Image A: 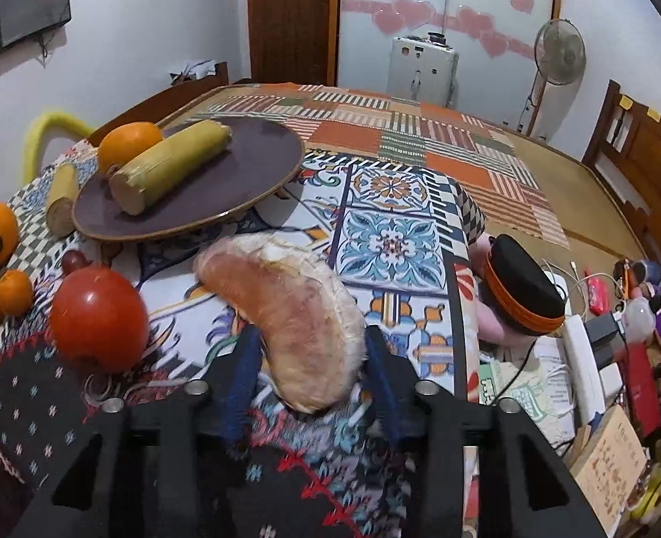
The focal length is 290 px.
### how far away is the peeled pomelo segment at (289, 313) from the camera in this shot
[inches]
roughly 5 in

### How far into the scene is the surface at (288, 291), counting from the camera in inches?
roughly 5 in

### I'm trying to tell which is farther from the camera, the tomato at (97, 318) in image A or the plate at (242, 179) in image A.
the plate

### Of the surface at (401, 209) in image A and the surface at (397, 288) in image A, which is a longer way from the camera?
the surface at (401, 209) in image A

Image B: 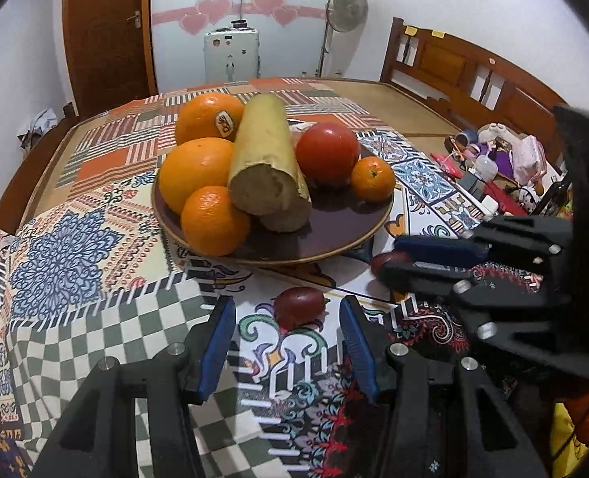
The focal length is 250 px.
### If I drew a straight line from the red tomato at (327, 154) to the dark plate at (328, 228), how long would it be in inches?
roughly 2 in

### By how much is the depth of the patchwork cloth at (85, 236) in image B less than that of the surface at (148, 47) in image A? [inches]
36 in

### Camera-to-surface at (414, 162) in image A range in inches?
roughly 26 in

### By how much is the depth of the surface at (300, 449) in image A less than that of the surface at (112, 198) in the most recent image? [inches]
4 in

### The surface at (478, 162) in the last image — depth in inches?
roughly 21 in

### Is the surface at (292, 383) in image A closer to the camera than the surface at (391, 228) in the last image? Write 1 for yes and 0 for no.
1

